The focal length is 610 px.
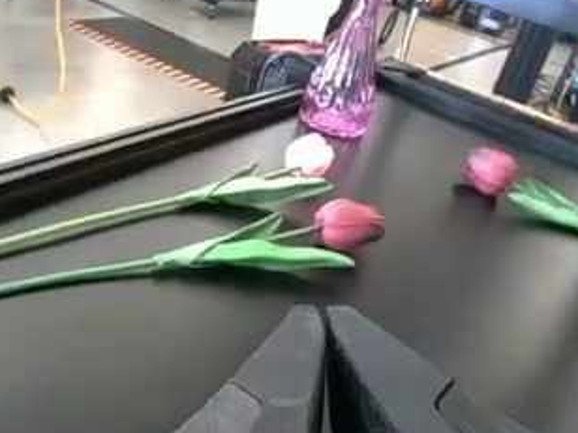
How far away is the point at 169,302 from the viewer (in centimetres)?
32.0

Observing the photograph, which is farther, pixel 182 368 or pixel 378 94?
pixel 378 94

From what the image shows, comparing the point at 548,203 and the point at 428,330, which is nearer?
the point at 428,330

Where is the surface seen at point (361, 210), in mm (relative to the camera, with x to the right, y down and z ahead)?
(46, -3, 396)

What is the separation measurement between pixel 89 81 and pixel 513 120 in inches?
96.70

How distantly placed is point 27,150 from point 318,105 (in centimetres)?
182.7

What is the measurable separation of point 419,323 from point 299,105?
0.32m

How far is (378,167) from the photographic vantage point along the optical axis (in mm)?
544

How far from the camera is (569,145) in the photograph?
0.68 m

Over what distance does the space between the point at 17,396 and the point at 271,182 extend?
0.755 ft

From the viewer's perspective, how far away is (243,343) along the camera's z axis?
12.05 inches

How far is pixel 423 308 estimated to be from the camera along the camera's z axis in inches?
14.62

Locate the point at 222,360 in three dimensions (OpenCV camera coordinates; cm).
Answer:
(-3.3, 7.0, 29.2)

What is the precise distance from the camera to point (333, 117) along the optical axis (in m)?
0.58

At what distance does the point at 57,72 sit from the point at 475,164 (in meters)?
2.67

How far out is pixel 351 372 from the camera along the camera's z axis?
0.08 meters

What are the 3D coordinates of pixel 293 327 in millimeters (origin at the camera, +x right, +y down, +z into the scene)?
(1, 17, 95)

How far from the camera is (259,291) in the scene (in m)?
0.35

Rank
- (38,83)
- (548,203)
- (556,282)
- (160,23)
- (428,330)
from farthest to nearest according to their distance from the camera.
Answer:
(160,23) > (38,83) > (548,203) > (556,282) > (428,330)

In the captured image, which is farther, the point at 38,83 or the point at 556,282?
the point at 38,83

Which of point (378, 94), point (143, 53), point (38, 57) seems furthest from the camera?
point (143, 53)

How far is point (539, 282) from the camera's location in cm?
43.3

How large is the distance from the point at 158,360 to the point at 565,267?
32.6 centimetres
